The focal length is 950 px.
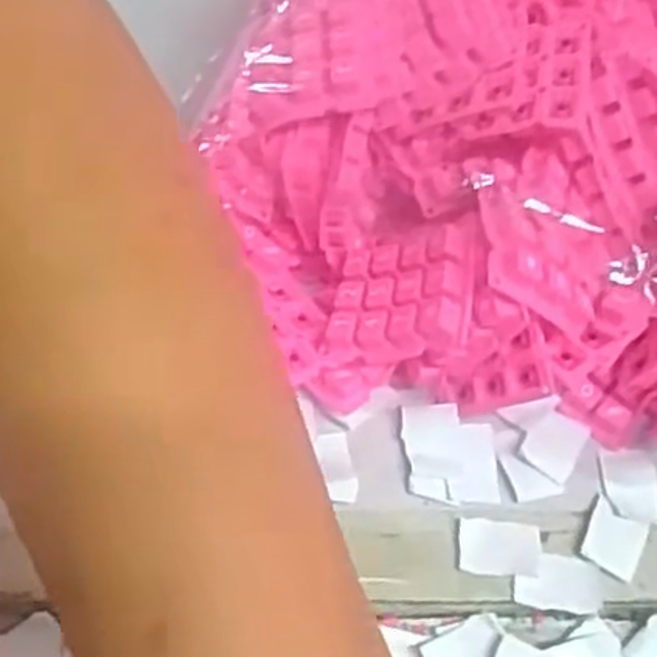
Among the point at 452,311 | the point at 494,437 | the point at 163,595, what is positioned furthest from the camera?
the point at 494,437

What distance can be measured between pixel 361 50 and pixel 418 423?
0.14 metres

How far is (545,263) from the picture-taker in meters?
0.33

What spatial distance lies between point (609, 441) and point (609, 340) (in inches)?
1.75

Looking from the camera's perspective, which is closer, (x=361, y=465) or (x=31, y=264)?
(x=31, y=264)

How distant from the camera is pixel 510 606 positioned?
33.5 cm

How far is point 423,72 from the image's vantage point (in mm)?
346

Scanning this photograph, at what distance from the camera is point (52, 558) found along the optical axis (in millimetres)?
171

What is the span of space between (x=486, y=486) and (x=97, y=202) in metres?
0.22

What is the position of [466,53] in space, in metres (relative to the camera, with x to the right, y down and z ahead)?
(0.049, -0.098, 0.340)

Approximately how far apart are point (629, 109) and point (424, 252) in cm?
9.2

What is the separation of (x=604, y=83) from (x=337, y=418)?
156mm

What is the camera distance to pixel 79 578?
16.6 centimetres

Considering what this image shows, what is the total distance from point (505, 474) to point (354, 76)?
0.506 ft

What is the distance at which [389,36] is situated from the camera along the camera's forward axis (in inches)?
13.40

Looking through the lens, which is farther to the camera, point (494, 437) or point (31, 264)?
point (494, 437)

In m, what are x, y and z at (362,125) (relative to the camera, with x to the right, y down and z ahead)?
(0.013, -0.076, 0.354)

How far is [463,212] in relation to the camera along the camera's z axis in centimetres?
35.2

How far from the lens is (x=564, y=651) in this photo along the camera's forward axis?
0.33 meters

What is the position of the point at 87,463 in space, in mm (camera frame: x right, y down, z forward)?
(-44, 25, 171)

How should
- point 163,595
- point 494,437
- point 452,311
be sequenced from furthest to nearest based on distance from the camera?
1. point 494,437
2. point 452,311
3. point 163,595

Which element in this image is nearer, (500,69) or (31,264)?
(31,264)

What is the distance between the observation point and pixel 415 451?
0.35m
